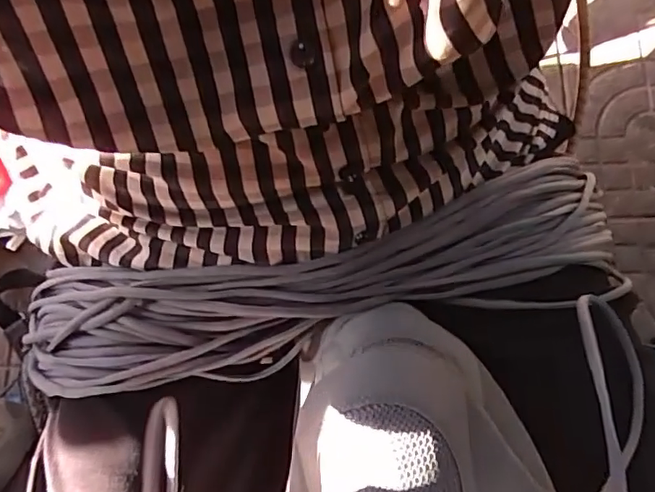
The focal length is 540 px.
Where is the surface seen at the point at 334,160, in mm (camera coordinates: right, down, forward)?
(4, -46, 293)

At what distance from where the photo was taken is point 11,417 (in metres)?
0.63

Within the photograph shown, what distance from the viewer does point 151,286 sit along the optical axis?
35.0 centimetres

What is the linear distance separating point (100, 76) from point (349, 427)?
0.628 feet

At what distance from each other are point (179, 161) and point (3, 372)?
631 mm

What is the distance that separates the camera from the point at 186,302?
13.39 inches

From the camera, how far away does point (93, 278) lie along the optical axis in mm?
362

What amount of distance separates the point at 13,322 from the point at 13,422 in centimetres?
18.9

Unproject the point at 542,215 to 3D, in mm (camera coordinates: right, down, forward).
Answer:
(144, -20, 363)

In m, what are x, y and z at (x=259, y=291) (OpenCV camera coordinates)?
(-0.042, 0.028, 0.339)

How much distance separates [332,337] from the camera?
354 millimetres

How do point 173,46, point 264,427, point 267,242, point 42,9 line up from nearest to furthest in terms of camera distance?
point 42,9 → point 173,46 → point 267,242 → point 264,427

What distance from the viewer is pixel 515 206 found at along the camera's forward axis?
1.187 ft

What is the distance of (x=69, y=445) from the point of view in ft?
1.12

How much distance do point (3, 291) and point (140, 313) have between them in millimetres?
528

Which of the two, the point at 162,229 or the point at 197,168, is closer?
the point at 197,168

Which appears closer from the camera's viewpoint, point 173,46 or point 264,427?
point 173,46

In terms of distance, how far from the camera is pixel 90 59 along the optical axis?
0.23m

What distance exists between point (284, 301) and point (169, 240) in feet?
0.27

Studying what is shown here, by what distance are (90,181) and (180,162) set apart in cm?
6.0

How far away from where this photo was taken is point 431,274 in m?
0.35

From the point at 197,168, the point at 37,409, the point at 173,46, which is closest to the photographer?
the point at 173,46

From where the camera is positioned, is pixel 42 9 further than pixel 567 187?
No
